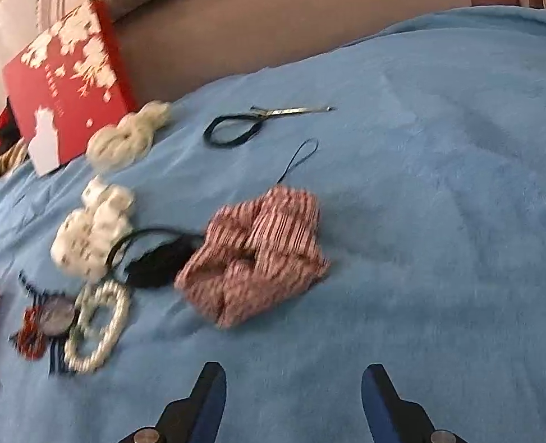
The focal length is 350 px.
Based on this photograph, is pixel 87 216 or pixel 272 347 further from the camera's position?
pixel 87 216

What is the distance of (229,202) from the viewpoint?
0.256m

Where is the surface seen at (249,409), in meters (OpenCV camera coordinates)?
(-0.012, 0.087, 0.144)

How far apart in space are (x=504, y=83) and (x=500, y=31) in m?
0.171

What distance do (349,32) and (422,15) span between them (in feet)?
0.379

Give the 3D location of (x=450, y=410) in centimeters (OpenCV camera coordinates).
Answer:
(7.2, 7.4, 11.0)

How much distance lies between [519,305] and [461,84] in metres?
0.228

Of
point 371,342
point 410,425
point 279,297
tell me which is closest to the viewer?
point 410,425

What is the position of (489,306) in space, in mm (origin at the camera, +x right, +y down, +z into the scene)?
(100, 36, 132)

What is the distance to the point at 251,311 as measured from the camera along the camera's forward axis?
0.168m

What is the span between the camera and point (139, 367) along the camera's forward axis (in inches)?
7.24

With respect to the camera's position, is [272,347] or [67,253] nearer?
[272,347]

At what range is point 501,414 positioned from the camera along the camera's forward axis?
9.9 centimetres

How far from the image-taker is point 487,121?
0.716 feet

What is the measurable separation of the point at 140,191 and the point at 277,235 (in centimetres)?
19.4

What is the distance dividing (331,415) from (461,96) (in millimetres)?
268

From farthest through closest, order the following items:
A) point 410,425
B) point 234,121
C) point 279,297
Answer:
1. point 234,121
2. point 279,297
3. point 410,425

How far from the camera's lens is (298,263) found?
6.56 inches

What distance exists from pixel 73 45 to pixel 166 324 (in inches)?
18.46

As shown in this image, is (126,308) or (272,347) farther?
(126,308)

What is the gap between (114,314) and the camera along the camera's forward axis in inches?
8.49

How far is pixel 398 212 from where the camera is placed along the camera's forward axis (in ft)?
0.632

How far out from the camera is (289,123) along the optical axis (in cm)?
31.0
